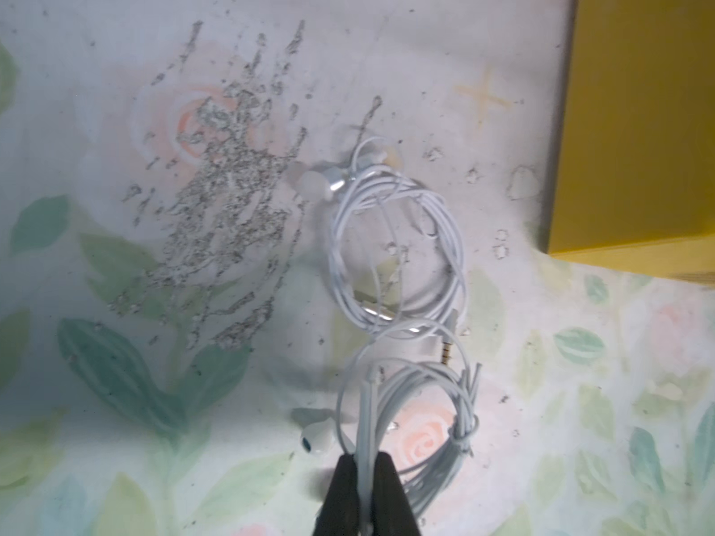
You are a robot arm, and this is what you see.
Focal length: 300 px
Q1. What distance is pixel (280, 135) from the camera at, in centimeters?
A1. Approximately 14.4 centimeters

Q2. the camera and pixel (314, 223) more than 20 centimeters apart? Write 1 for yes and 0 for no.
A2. 0

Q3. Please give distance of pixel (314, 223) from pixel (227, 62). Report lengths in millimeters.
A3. Approximately 76 millimeters

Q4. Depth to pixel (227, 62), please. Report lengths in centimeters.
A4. Approximately 14.1 centimeters

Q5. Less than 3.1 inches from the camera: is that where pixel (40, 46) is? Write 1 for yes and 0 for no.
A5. 0

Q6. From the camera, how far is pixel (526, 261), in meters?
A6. Approximately 0.166 meters

